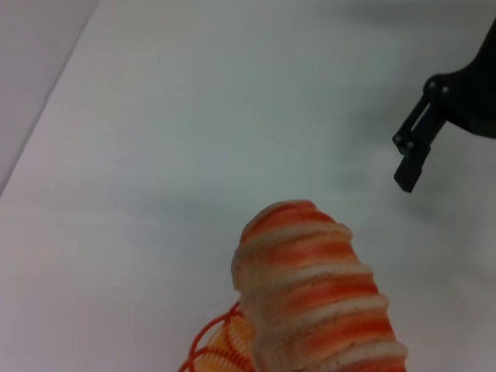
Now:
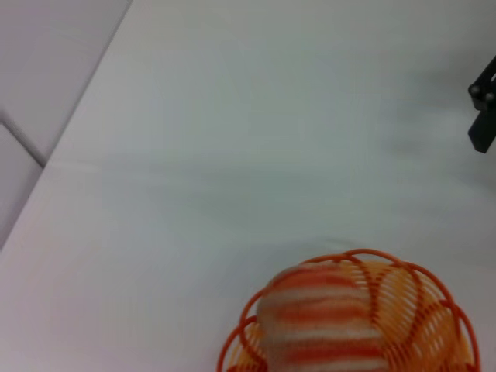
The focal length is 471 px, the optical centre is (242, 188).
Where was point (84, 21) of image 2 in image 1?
[25, 66]
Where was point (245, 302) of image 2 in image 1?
[193, 332]
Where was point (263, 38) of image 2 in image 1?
[201, 76]
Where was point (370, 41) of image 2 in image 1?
[298, 78]
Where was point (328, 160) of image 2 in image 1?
[265, 191]
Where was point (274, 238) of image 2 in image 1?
[219, 269]
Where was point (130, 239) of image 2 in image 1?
[80, 280]
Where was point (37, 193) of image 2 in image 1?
out of view
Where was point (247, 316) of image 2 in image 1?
[196, 346]
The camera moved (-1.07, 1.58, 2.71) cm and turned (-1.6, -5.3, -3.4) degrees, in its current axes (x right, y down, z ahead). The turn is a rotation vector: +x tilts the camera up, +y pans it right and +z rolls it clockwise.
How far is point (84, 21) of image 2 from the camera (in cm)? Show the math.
Same point in image 1: (25, 66)
Lens distortion: small
With the camera's turn undone = (25, 66) rotated by (1.6, 5.3, 3.4) degrees = (82, 46)
Parallax in y = 46 − 21 = 25 px
Pixels from centre = 46 − 188 = -142 px
Depth = (focal length × move down − pixels from centre × move ahead) / parallax = (471 × 1.58 − (-142) × 2.71) / 25 = (744.18 − (-384.82)) / 25 = 1129 / 25 = 45.2 cm
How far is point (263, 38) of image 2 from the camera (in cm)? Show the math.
Same point in image 1: (201, 76)
Lens distortion: small
With the camera's turn undone = (201, 76) rotated by (1.6, 5.3, 3.4) degrees = (252, 61)
Parallax in y = 61 − 38 = 23 px
Pixels from centre = 61 − 188 = -127 px
Depth = (focal length × move down − pixels from centre × move ahead) / parallax = (471 × 1.58 − (-127) × 2.71) / 23 = (744.18 − (-344.17)) / 23 = 1088.35 / 23 = 47.3 cm
